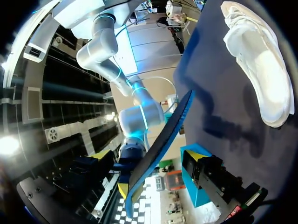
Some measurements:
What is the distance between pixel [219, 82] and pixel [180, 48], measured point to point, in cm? The distance is about 227.1 centimetres.
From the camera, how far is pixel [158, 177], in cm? About 317.5 centimetres.
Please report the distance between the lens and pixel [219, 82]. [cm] 29.6 centimetres or so.
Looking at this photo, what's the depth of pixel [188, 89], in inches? Roughly 25.7 inches from the viewpoint.
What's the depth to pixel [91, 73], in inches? Its depth is about 210.4 inches.
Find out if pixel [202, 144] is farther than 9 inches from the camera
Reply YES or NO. YES
